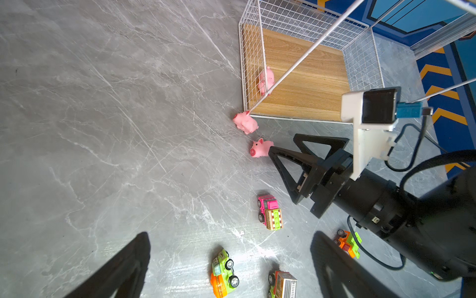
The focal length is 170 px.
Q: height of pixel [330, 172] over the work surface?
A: 0.132 metres
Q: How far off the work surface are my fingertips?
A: 0.187 metres
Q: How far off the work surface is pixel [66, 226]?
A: 0.000 metres
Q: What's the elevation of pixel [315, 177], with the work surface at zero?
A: 0.126 metres
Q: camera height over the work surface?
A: 0.284 metres
